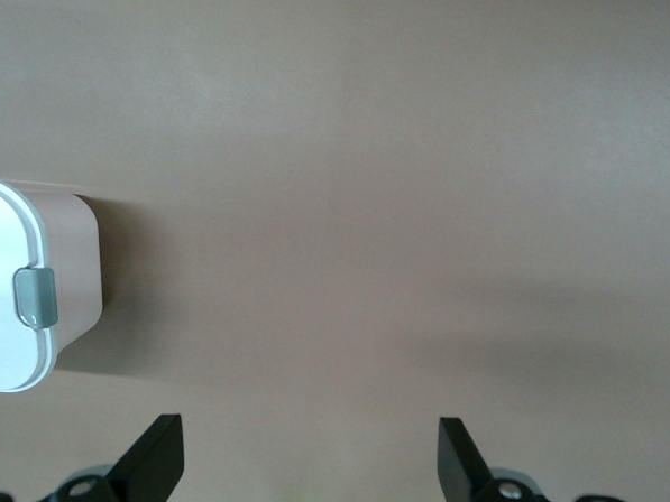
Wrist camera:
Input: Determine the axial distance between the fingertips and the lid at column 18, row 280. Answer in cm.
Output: 27.4 centimeters
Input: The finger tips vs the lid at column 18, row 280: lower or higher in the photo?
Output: lower
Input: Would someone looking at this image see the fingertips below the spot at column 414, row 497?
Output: no
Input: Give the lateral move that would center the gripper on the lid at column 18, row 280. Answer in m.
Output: left: 0.313 meters
